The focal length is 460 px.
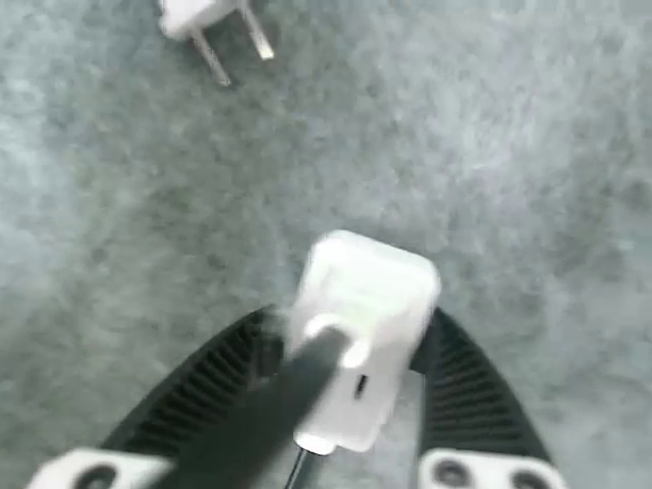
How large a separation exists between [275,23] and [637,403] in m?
0.147

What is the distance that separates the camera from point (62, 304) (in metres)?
0.136

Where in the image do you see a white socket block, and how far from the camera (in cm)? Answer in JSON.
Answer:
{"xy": [367, 295], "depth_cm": 11.2}

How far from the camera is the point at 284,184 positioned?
0.130 metres

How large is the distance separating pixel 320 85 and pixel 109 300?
86mm

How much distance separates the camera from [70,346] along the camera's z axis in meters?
0.138

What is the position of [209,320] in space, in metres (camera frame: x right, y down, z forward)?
(-0.033, 0.024, 0.135)

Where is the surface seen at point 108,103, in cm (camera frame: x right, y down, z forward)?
(-5.8, -3.7, 12.8)

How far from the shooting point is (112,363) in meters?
0.138

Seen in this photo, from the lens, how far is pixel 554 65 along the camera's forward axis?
0.121m

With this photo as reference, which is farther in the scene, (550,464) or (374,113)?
(374,113)

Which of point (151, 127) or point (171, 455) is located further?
point (151, 127)

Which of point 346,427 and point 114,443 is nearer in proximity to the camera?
point 114,443

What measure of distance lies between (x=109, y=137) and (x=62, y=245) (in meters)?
0.034

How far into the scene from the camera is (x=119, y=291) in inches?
5.31

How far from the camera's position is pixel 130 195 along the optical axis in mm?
131

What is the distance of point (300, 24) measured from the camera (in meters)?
0.124

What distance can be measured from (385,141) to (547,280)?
0.059 m
